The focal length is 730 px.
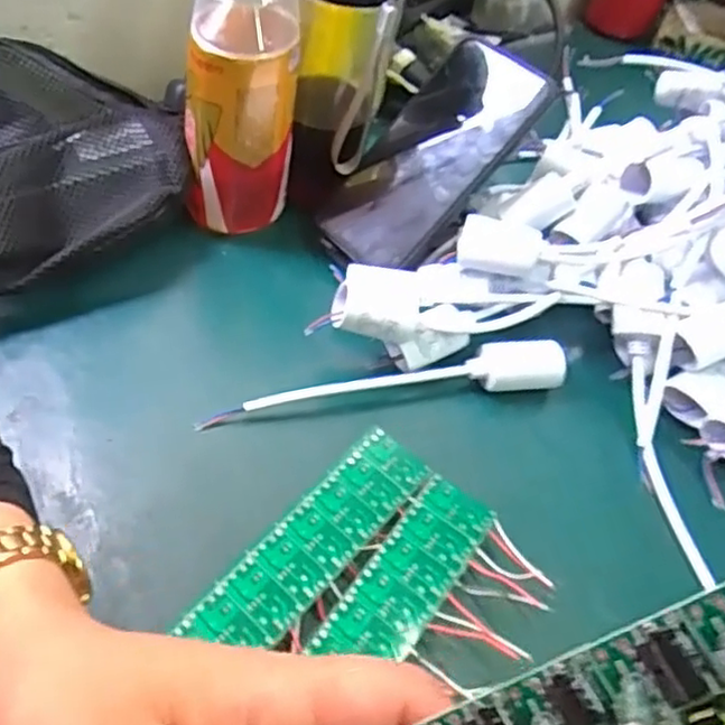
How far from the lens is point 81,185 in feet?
1.442

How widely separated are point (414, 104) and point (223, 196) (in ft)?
0.474

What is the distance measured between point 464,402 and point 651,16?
52.2 centimetres

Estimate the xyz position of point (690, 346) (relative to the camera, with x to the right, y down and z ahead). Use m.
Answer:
(0.186, -0.012, 0.467)

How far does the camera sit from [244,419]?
0.417 meters

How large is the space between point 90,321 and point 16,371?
58 millimetres

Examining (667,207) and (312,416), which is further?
(667,207)

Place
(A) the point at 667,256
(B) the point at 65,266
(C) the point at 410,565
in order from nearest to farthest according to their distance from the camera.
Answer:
(C) the point at 410,565 → (B) the point at 65,266 → (A) the point at 667,256

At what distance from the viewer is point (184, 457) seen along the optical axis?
0.407 m

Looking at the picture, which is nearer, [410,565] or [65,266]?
[410,565]

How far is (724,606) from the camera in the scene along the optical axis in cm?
15.8

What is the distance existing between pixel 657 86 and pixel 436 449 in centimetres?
35.4

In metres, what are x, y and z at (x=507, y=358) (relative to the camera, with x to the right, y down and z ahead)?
(0.081, -0.005, 0.452)

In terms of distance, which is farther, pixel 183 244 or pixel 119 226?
pixel 183 244

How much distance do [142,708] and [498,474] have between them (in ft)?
1.017

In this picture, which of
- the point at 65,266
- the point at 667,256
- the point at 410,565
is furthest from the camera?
the point at 667,256

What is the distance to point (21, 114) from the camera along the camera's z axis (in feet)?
1.553

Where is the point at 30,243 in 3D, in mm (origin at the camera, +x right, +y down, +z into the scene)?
(-202, -72, 414)

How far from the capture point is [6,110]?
0.471 meters

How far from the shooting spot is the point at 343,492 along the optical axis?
385 millimetres

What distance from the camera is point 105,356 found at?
429 mm

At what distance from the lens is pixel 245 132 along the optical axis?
0.433m

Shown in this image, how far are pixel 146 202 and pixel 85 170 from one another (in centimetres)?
5.1
